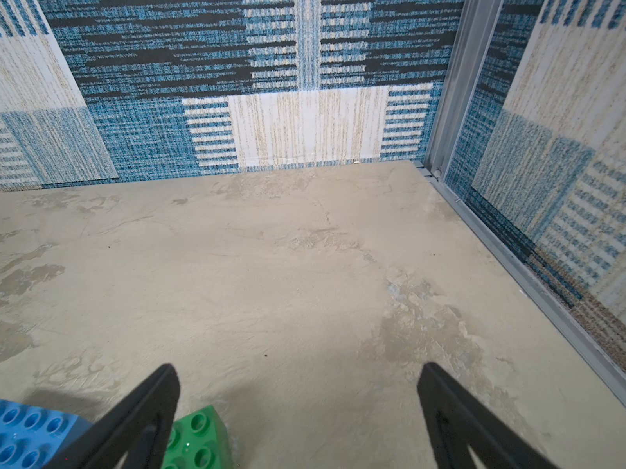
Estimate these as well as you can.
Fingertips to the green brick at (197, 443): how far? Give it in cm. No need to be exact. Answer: 9
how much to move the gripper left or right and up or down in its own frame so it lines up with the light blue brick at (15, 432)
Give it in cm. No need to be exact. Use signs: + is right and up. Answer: -18, -9
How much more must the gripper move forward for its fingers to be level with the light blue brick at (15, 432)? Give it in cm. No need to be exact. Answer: 3
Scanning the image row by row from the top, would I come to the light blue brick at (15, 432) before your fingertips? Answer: no
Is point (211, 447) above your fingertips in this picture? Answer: no
